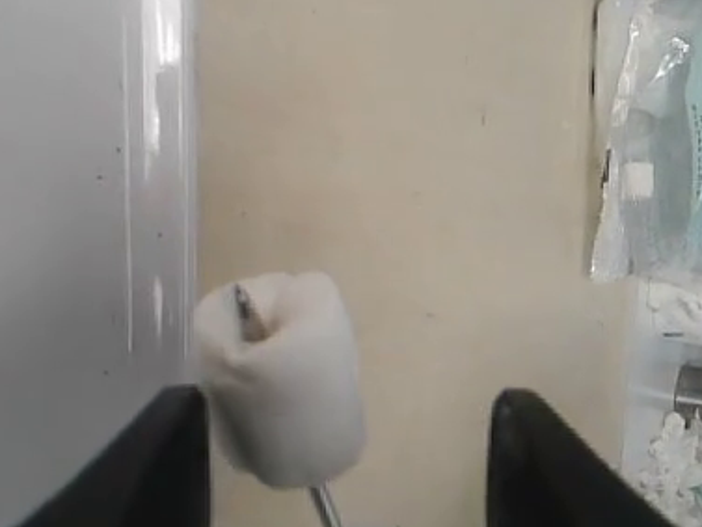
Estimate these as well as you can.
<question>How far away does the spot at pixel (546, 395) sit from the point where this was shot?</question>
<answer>I'd say 57.4 centimetres.</answer>
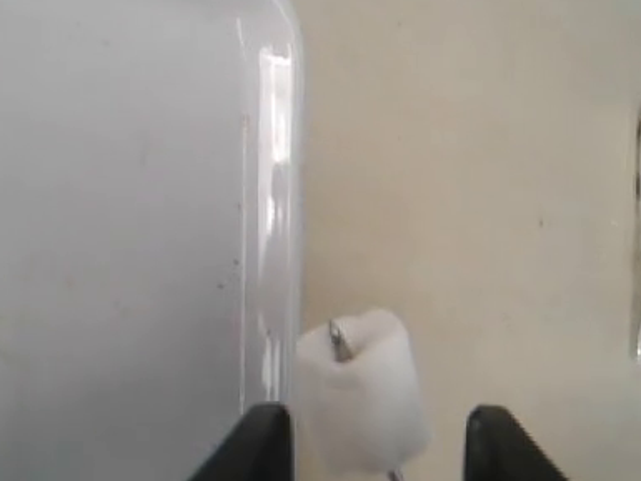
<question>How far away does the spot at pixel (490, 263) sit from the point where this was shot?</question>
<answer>I'd say 39.9 centimetres.</answer>
